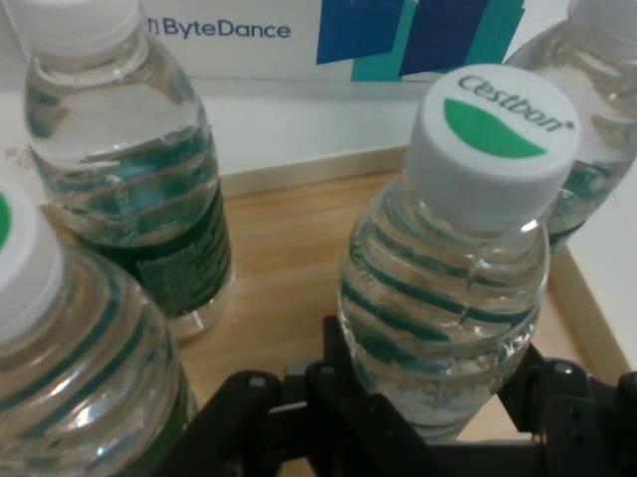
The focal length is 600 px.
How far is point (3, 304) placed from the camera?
10.9 cm

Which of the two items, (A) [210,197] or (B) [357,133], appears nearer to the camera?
(A) [210,197]

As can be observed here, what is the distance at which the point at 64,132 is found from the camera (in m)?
0.17

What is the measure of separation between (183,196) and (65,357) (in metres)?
0.08

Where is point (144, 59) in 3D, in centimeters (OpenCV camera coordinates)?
(-4.8, -5.0, 16.9)

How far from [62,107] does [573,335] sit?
26.6 centimetres

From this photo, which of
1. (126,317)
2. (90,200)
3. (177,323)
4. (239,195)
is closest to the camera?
(126,317)

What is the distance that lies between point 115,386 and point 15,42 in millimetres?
335

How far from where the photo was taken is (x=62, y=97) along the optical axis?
0.17 metres

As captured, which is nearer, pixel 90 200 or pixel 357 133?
pixel 90 200

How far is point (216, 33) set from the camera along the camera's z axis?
14.32 inches

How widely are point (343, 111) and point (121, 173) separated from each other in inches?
8.97

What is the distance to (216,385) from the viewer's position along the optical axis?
0.29 metres

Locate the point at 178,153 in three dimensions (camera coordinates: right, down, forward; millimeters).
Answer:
(-44, -27, 191)

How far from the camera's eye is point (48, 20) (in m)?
0.15

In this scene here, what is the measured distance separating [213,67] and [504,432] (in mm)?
273

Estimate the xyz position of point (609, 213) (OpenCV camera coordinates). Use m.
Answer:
(0.172, -0.015, 0.360)

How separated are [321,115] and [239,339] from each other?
16.1 centimetres

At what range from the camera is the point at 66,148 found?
175 mm

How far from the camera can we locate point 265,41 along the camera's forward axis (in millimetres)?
371

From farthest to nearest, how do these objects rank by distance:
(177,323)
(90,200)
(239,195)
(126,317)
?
1. (239,195)
2. (177,323)
3. (90,200)
4. (126,317)

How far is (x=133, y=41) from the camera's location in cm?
16.3

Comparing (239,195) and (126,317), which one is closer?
(126,317)
